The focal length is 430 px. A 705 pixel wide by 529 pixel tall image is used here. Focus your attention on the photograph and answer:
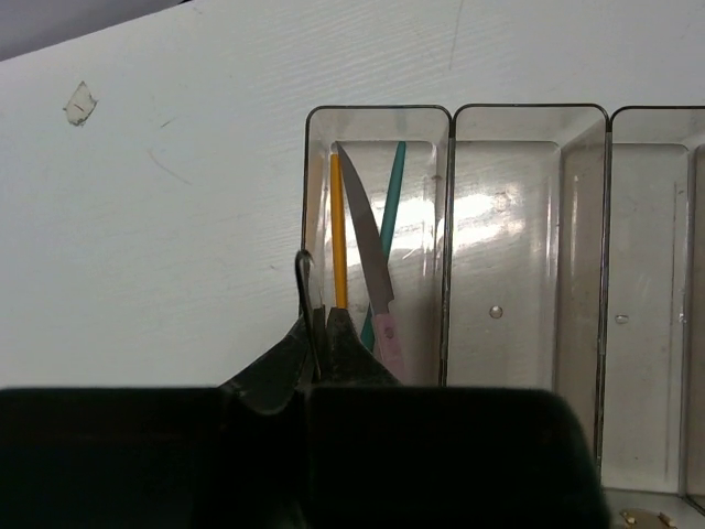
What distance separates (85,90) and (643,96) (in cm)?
38.5

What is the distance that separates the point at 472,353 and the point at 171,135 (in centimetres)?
25.9

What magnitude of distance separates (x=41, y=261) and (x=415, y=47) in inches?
12.31

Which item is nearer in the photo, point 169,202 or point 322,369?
point 322,369

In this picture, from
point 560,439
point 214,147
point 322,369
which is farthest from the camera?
point 214,147

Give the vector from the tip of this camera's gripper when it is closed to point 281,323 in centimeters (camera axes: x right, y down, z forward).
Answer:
(-3.8, 2.1, 15.1)

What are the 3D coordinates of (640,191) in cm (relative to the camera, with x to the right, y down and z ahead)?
(18.7, -4.9, 27.1)

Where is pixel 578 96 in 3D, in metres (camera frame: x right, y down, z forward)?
(0.151, -0.111, 0.276)

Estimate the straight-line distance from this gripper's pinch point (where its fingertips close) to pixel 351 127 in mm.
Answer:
152

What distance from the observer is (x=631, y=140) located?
264mm

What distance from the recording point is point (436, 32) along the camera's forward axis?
28.7 centimetres

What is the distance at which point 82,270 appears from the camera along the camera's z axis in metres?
0.32

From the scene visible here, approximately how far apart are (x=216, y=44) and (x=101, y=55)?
0.09 metres

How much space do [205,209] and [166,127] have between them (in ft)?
0.22

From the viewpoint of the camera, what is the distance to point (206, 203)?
12.06 inches

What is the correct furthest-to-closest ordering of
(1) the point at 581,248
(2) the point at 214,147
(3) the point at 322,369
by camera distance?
1. (2) the point at 214,147
2. (1) the point at 581,248
3. (3) the point at 322,369

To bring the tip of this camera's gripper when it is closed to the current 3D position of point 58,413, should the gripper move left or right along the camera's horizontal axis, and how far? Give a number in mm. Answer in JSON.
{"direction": "left", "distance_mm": 16}

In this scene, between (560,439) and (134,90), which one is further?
(134,90)

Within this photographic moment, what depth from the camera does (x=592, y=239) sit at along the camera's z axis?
242 mm

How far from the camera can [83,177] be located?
318mm

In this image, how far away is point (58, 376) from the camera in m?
0.32

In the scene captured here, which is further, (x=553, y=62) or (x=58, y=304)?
(x=58, y=304)

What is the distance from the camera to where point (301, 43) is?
29.8cm

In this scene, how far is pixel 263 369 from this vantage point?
89mm

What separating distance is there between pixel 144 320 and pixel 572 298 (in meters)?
0.29

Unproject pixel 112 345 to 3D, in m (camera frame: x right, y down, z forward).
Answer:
(-0.170, 0.056, 0.315)

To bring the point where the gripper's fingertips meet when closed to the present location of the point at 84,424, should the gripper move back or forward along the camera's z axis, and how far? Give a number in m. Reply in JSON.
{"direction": "back", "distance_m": 0.117}
